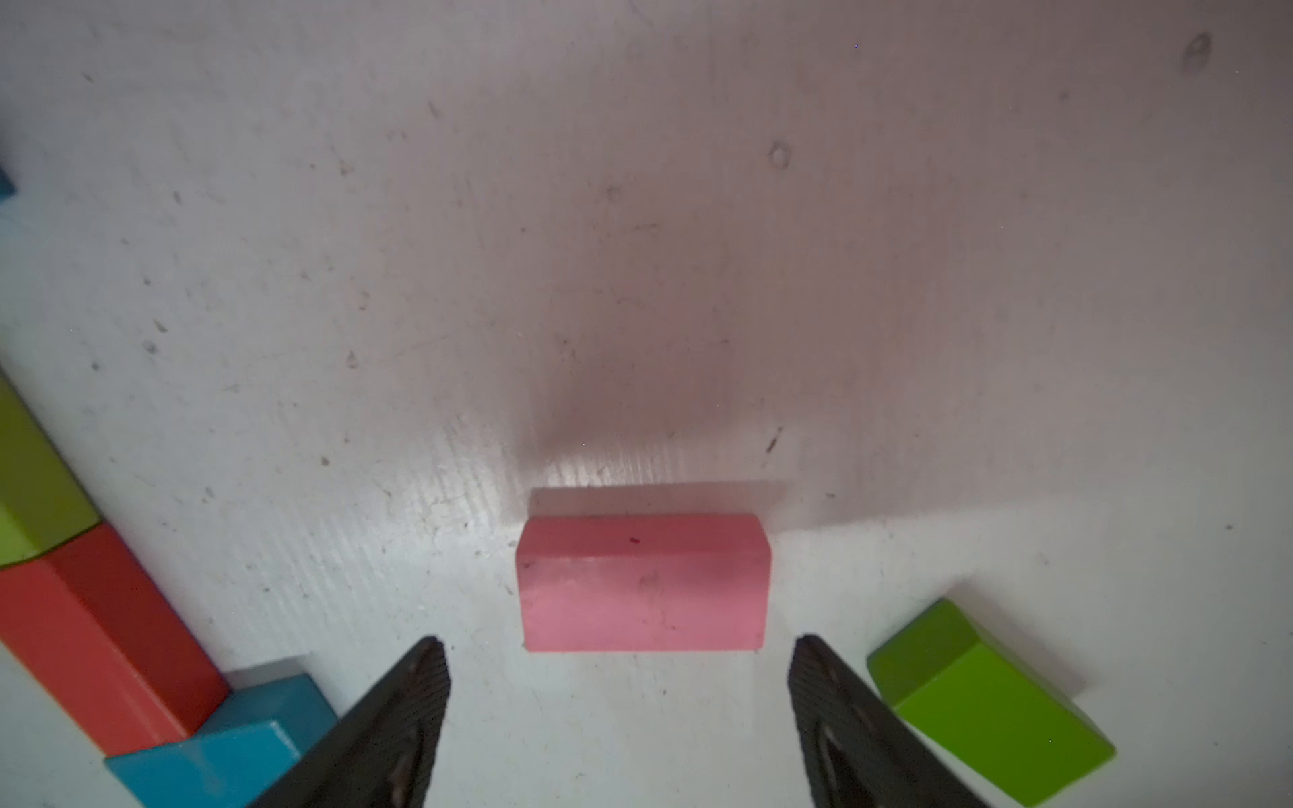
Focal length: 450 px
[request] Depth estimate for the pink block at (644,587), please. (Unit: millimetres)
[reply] 110 mm
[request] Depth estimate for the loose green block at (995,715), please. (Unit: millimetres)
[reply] 122 mm
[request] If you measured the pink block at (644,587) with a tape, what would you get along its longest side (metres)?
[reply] 0.06 m
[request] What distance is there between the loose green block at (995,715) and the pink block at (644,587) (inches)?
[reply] 4 in
